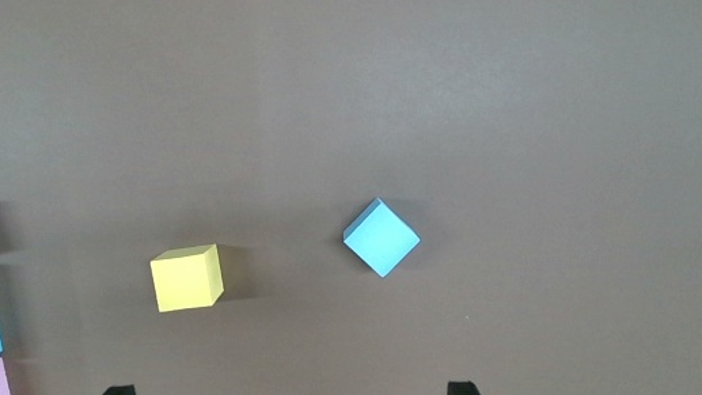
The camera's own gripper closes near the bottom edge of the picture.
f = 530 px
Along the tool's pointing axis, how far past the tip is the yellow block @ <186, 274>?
Around 0.419 m to go.
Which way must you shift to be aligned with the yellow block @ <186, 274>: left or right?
The answer is left.
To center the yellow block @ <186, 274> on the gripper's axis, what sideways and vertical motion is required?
It's 0.143 m left and 0.071 m down.
